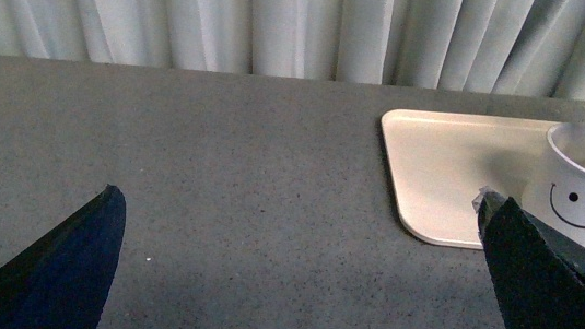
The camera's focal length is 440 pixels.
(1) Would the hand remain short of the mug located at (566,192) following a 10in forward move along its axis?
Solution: No
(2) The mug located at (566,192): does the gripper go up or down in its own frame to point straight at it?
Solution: Down
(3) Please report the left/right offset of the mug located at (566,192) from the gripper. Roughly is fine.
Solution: Right: 0.26m
